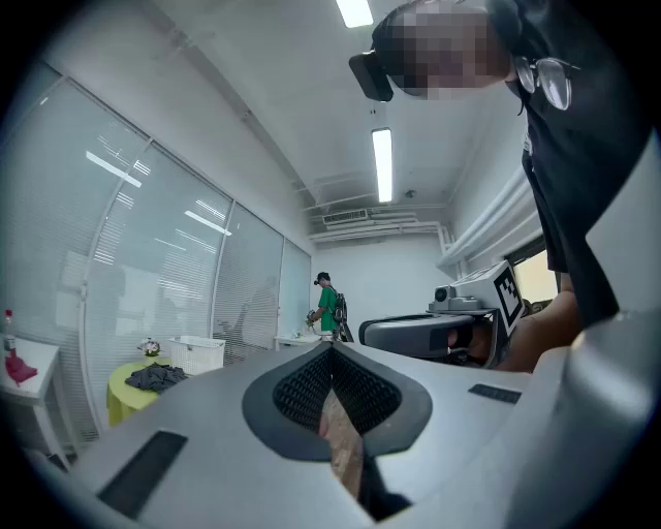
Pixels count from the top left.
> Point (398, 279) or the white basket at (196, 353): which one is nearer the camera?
white basket at (196, 353)
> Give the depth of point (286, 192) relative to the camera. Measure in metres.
2.6
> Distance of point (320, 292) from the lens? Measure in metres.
3.2
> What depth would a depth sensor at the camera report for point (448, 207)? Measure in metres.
2.6
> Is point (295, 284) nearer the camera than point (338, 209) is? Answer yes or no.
Yes.
